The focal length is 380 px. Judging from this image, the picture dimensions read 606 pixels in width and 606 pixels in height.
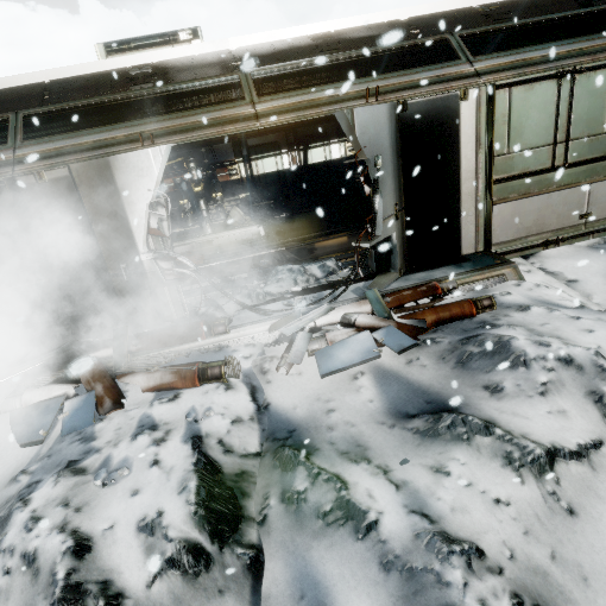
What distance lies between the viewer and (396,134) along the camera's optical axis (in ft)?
18.8

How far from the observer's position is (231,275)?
9.54 m

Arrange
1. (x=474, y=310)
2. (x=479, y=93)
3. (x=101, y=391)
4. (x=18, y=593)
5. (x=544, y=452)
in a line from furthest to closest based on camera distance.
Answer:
(x=479, y=93), (x=474, y=310), (x=101, y=391), (x=544, y=452), (x=18, y=593)

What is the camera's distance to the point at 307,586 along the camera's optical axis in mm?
2924

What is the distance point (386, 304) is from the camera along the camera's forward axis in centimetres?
581

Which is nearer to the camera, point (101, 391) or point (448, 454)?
point (448, 454)

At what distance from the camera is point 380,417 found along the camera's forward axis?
13.6 feet

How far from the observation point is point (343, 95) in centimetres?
585

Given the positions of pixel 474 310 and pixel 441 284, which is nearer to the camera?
pixel 474 310

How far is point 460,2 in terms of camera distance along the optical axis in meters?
8.03

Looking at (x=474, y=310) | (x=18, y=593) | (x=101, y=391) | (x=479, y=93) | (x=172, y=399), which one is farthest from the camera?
(x=479, y=93)

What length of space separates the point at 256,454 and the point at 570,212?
6.75 m

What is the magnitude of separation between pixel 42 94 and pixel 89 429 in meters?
6.24

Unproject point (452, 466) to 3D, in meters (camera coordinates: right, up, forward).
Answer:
(1.25, -1.37, 3.31)

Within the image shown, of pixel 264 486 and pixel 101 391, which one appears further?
pixel 101 391

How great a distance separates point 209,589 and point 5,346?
5111 mm

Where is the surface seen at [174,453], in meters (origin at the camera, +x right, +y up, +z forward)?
(-1.24, -1.43, 3.64)

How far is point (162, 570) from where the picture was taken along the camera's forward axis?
2848 mm

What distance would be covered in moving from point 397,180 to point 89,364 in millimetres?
5370

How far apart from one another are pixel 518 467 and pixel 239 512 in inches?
93.5

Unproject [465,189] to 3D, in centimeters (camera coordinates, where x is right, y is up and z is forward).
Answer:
(272, 192, 648)

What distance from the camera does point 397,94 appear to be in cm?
588

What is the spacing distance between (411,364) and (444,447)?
1443 mm
